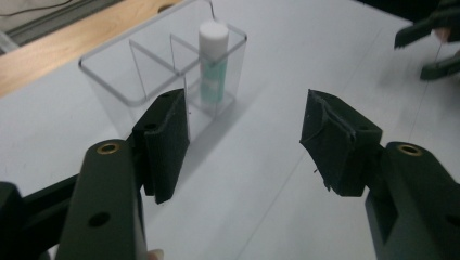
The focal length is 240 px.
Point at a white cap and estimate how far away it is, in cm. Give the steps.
Pixel: (213, 29)
Endpoints: (199, 40), (227, 40)
Size in the image = 227 − 199 = 28 px
Physical size ≈ 2.7 cm
Distance from the camera = focal length × physical size ÷ size in the image = 240 × 2.7 ÷ 28 = 23.1 cm
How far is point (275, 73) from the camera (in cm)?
31.6
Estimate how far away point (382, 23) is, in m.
0.42
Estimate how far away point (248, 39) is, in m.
0.35
